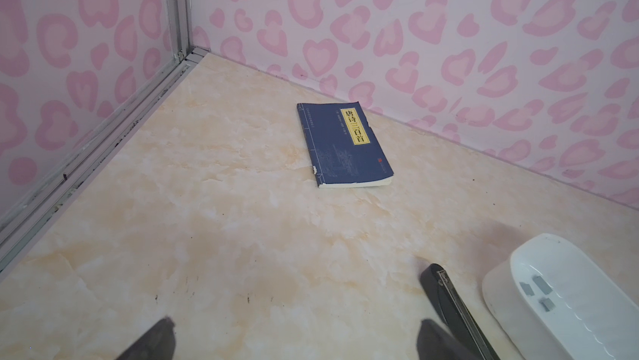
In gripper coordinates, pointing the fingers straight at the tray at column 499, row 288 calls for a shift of 26.8 centimeters right and 16.7 centimeters down.
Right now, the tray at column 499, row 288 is 36.0 centimeters from the gripper tips.
